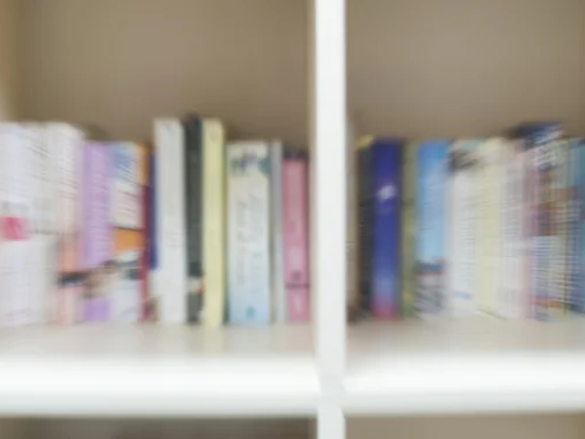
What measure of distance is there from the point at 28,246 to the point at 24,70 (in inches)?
10.8

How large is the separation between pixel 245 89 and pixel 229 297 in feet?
0.99

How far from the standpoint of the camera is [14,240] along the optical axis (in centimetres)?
90

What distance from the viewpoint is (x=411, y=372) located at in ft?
2.52

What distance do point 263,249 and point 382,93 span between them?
1.01ft

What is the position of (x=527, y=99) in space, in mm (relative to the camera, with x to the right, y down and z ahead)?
(330, -169, 1108)

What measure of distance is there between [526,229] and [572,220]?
72 mm

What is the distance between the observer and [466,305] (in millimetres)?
963

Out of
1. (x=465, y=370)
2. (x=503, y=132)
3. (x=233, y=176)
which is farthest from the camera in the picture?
(x=503, y=132)

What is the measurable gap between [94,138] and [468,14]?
0.54 m

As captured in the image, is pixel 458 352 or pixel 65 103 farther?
pixel 65 103

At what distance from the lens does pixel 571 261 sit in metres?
0.98

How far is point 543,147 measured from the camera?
38.1 inches

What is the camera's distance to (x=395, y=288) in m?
0.96

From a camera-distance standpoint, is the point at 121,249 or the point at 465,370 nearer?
the point at 465,370

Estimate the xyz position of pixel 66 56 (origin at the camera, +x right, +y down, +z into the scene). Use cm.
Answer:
(-31, -22, 106)

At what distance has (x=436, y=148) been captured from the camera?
96 cm

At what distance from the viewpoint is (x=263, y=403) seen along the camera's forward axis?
718 millimetres

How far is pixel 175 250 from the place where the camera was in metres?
0.93

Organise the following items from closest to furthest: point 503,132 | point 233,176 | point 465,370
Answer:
point 465,370, point 233,176, point 503,132

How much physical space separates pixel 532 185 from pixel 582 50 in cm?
27

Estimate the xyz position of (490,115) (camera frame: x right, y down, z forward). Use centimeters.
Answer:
(28, -15, 110)
